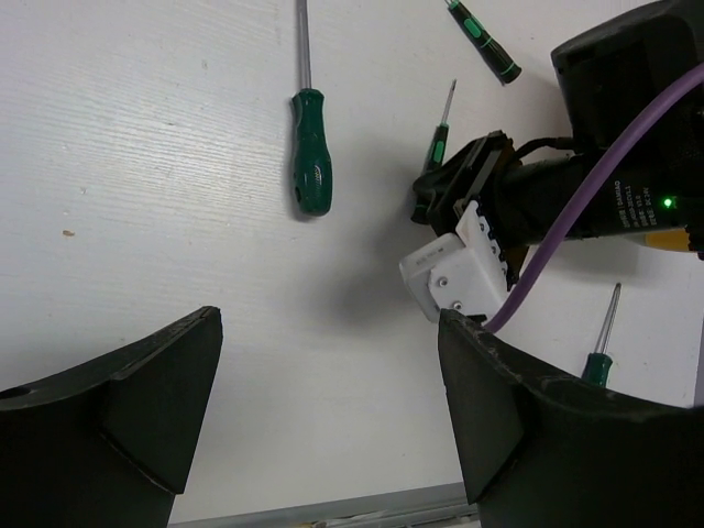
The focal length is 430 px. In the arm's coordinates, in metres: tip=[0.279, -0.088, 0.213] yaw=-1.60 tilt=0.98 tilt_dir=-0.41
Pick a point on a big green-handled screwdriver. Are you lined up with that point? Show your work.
Big green-handled screwdriver: pixel (311, 158)
Spot straight below the gripper: (208, 288)
Offset right in the image ≈ 0.071 m
Offset up in the image ≈ 0.100 m
Image right, in the arm's axes = (cos(yaw), sin(yaw)) = (cos(-1.60), sin(-1.60)) = (-0.029, -1.000)
Image up, in the arm's axes = (-sin(yaw), cos(yaw)) = (1.000, -0.029)
Move = offset right · image right + offset up · image up = 0.071 · (-0.029, -1.000) + 0.100 · (1.000, -0.029) = (0.098, -0.074) m
Target = tip + move = (0.279, -0.088) + (0.098, -0.074) = (0.377, -0.162) m
Length of the move = √(0.098² + (-0.074)²) = 0.123 m
Lined up (within 0.02 m)? 0.123 ≥ 0.02, so no
